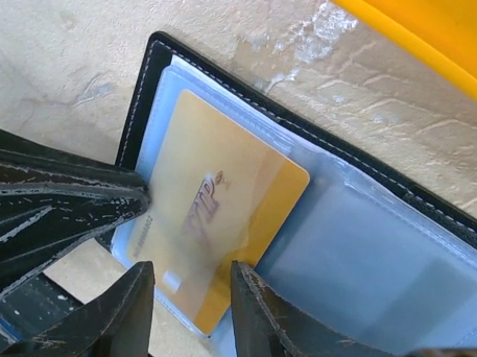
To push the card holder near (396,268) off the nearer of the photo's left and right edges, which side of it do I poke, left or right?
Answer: Left
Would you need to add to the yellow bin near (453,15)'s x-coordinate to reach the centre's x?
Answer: No
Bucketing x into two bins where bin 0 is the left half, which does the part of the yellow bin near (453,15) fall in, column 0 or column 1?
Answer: Column 1
